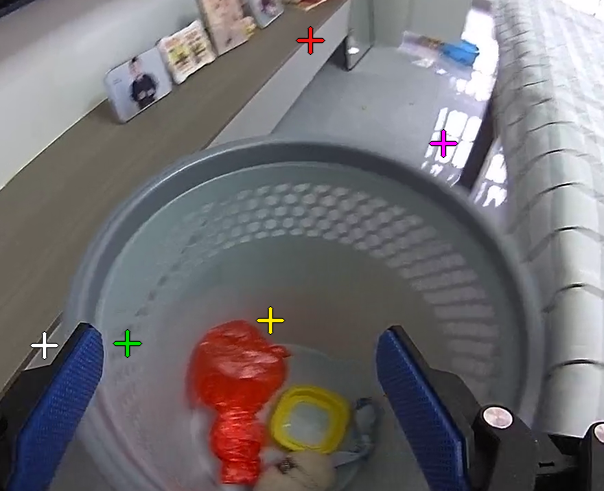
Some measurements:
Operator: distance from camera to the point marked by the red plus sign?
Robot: approximately 121.3 cm
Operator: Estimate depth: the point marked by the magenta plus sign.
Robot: approximately 157.0 cm
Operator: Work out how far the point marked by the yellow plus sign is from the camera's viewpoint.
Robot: approximately 40.0 cm
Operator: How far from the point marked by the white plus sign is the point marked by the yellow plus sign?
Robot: approximately 34.7 cm
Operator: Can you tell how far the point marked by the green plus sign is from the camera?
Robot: approximately 23.9 cm
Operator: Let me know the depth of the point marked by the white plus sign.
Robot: approximately 49.7 cm
